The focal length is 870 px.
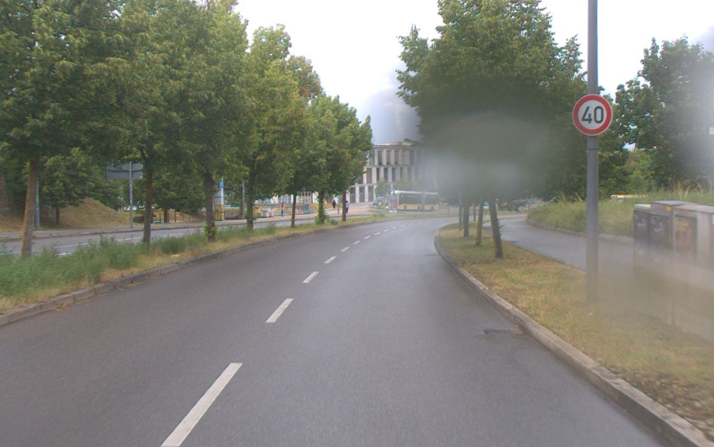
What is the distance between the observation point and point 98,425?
6.29 m

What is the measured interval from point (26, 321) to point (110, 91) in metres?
4.56

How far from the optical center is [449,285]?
1761cm

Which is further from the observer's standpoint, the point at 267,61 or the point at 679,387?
the point at 267,61

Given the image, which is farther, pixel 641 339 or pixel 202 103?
pixel 202 103

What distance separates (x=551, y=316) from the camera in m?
11.5

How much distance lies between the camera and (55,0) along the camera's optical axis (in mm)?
13968

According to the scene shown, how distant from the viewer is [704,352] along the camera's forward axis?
8696mm

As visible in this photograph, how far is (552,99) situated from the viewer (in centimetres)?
2166

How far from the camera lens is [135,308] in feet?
43.5

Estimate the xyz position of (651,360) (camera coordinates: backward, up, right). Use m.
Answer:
(-8.16, -1.23, 2.77)

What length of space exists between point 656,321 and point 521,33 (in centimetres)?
1280

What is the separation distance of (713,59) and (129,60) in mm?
31476

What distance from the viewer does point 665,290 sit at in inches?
427

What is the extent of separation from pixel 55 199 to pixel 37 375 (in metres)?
41.2

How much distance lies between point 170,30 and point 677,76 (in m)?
24.0

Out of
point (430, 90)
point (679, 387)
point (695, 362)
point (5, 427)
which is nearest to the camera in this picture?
point (5, 427)

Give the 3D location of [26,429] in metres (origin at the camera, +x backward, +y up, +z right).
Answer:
(-5.95, -1.31, -2.20)

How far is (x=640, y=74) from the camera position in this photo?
128ft

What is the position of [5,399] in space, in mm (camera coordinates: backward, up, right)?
(-7040, -1320, -2772)

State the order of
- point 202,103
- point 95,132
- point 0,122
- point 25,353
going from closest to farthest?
point 25,353 < point 0,122 < point 95,132 < point 202,103

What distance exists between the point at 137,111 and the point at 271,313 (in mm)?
5719

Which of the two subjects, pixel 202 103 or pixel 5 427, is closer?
pixel 5 427
